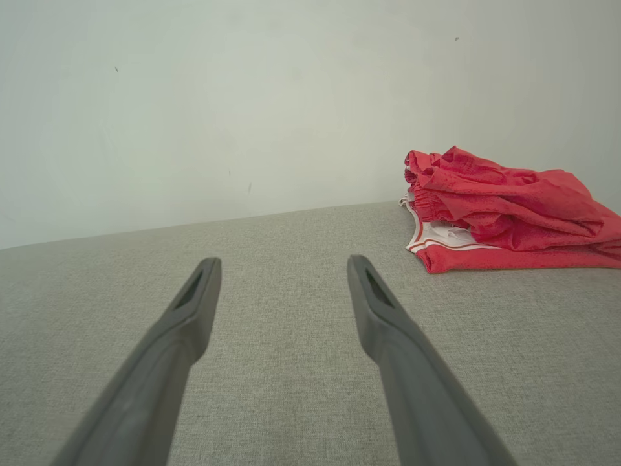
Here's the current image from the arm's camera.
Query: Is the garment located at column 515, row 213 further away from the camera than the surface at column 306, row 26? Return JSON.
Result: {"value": false}
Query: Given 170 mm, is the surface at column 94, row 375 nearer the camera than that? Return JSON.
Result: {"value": false}
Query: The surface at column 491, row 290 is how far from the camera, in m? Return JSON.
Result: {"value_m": 0.271}
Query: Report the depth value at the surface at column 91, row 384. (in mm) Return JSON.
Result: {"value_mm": 221}
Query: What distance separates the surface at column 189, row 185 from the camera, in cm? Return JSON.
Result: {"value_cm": 64.2}
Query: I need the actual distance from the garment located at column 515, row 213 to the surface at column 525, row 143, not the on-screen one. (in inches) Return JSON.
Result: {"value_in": 15.7}
